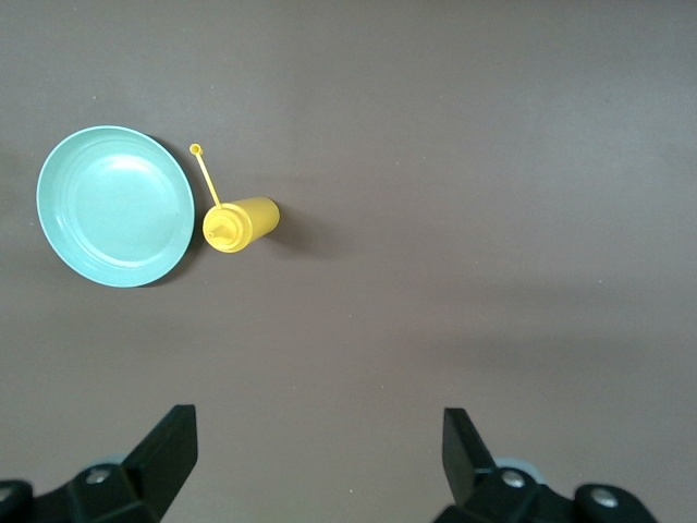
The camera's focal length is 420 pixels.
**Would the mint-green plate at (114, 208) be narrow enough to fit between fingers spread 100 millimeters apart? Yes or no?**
no

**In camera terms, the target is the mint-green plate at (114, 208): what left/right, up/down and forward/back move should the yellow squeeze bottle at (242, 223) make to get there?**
left: 199 millimeters, up: 33 millimeters, forward: 137 millimeters

